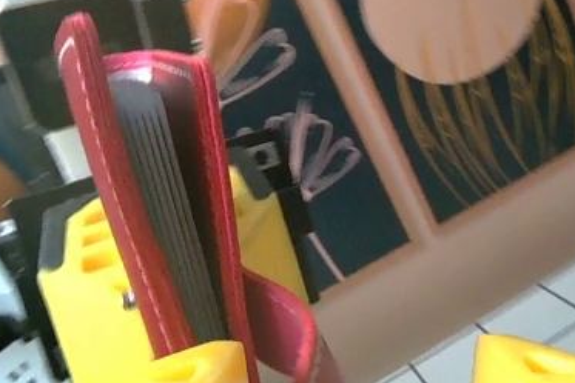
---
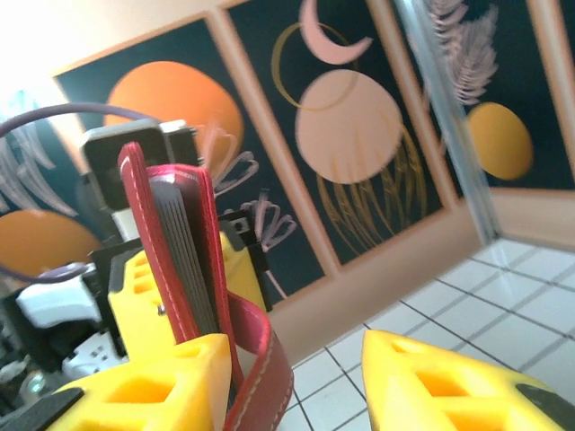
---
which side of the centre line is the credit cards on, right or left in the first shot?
left
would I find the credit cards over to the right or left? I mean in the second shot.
left
